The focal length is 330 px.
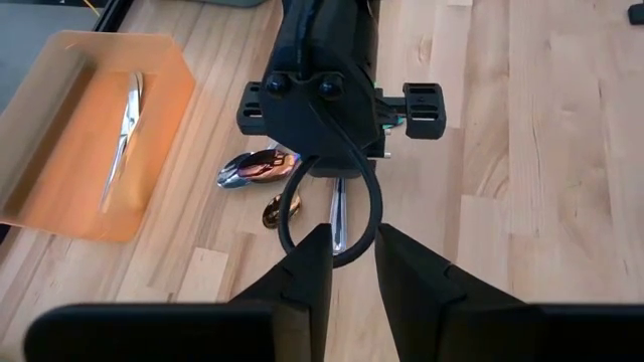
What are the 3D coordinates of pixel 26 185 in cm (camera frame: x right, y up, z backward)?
(-38.1, -0.1, -41.2)

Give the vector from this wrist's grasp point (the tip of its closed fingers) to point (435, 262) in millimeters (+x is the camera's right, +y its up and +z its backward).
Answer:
(16, 1, 34)

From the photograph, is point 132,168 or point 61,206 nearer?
point 132,168

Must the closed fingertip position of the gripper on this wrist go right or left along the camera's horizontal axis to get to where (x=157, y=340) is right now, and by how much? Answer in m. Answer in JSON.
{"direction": "left", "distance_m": 0.029}

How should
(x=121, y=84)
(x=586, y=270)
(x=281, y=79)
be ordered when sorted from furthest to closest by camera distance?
1. (x=121, y=84)
2. (x=586, y=270)
3. (x=281, y=79)

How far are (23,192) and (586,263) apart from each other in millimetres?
638

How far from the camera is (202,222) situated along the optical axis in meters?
0.37

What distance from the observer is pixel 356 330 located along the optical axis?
30.6cm

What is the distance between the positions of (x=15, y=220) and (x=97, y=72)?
0.23 m

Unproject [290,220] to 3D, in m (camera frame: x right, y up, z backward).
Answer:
(-0.037, -0.039, -0.350)

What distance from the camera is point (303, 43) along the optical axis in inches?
5.46

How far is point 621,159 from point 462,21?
0.805 feet

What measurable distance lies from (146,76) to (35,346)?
51.1 cm

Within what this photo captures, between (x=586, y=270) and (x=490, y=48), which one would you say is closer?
(x=586, y=270)

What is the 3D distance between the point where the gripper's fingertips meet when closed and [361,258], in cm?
22.9

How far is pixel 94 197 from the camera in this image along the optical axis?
0.40m

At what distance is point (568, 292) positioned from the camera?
295mm

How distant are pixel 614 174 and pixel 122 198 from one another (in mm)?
518

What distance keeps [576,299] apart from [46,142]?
63.5 centimetres

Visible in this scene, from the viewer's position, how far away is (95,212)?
389 mm

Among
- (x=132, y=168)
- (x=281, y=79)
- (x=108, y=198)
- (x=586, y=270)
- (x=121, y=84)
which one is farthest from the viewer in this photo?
(x=121, y=84)

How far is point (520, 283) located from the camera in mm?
302

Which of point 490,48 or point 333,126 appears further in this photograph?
point 490,48

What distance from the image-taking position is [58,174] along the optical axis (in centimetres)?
41.8

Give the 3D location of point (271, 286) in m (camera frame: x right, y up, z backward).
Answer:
(-0.011, -0.020, -0.064)

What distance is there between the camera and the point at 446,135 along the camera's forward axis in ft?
1.21

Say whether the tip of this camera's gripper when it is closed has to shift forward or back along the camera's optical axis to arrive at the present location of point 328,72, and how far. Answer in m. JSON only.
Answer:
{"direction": "forward", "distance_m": 0.038}
